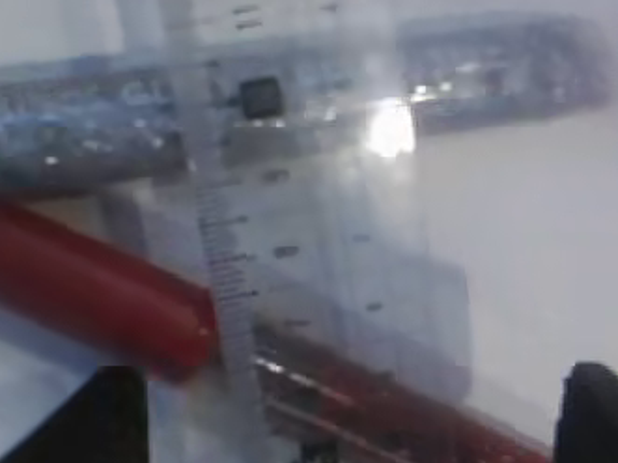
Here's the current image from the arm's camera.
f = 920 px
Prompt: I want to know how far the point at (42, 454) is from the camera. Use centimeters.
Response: Its depth is about 9.5 centimeters.

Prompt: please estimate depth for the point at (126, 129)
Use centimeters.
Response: Maybe 12.0 centimeters.

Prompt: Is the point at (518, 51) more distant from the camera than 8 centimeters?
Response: yes

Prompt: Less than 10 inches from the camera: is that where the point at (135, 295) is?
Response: yes

